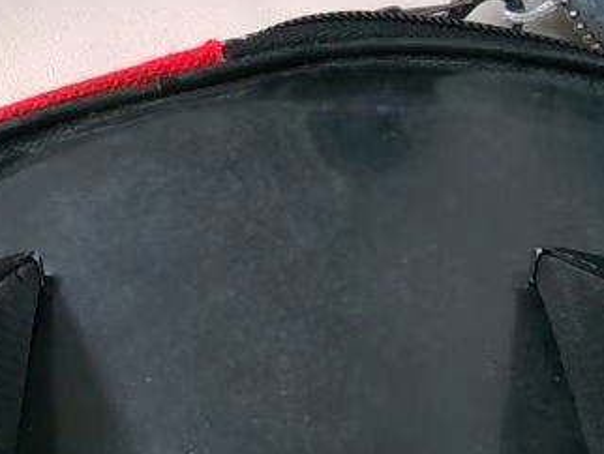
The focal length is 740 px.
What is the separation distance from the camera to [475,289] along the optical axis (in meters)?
0.111

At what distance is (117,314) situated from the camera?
101mm

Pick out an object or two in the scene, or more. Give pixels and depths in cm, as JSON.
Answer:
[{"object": "case", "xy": [377, 332], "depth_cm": 10.6}]

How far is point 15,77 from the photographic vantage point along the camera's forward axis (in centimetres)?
13.2

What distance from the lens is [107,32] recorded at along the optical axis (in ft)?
0.463

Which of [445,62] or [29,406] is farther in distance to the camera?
[445,62]

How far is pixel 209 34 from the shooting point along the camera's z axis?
0.146 meters

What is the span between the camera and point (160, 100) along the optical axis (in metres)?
0.114

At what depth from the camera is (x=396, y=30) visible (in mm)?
127

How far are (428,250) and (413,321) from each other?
12 millimetres

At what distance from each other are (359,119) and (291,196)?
0.063 feet

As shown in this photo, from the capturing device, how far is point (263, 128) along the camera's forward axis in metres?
0.118

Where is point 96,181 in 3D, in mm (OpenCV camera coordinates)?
(-31, -7, 109)

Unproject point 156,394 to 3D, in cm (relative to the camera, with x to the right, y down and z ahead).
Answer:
(-1.9, 2.2, 9.7)

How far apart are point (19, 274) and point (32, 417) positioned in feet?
0.061

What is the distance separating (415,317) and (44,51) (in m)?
0.085
